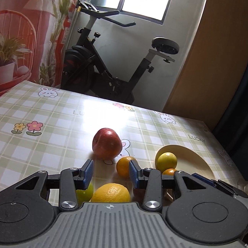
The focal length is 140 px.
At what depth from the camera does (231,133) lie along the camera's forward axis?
546 millimetres

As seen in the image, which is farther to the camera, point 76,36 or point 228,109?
point 76,36

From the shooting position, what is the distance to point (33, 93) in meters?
0.392

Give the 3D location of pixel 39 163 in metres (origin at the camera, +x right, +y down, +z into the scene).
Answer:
(-0.150, 0.072, 0.216)

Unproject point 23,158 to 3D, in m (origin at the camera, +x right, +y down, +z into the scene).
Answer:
(-0.183, 0.064, 0.208)

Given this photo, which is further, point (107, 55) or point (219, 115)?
point (107, 55)

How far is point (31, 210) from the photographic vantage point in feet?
0.149

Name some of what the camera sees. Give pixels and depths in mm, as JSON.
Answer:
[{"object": "bunny-print tablecloth", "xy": [52, 118], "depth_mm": 328}]

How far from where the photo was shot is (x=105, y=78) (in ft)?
2.924

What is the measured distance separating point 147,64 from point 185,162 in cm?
79.1

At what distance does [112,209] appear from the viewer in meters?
0.056

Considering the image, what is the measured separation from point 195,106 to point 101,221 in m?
0.723

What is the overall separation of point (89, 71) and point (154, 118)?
81.3 centimetres

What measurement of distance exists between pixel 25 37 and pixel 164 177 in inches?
27.89

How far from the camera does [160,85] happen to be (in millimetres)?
1340

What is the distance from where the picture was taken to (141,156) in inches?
12.73

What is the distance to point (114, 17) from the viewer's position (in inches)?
41.27
